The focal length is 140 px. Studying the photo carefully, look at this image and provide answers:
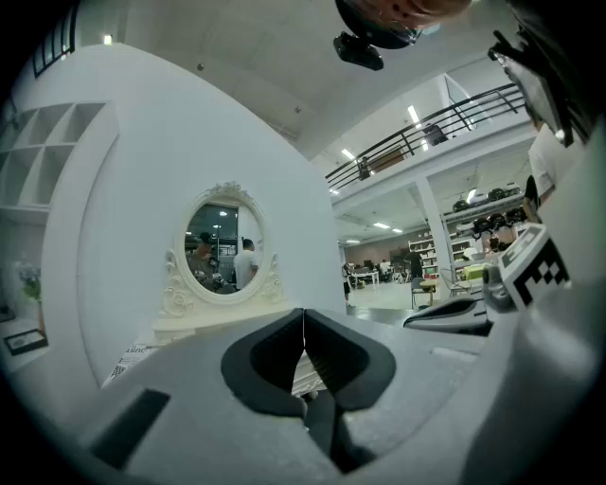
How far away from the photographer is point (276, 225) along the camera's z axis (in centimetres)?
98.5

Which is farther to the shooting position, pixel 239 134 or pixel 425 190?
pixel 425 190

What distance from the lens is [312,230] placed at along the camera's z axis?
1.237 metres

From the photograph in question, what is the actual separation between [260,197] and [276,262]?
0.458 metres

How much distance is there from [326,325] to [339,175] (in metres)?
4.736

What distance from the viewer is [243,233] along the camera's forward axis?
0.855 meters

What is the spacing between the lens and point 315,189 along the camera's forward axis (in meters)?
1.420

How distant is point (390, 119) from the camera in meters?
3.187

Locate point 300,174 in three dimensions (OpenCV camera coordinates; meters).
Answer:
(-0.019, -0.627, 1.311)

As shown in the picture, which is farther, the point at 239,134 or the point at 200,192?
the point at 239,134

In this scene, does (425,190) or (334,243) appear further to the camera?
(425,190)

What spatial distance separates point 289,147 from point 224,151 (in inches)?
28.16

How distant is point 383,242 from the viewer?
19.205 ft

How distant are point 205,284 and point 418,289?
158.62 inches

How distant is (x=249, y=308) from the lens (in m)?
0.731

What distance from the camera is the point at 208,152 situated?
73.7 centimetres

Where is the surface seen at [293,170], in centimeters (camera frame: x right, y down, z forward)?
(-8.8, -63.7, 124.8)
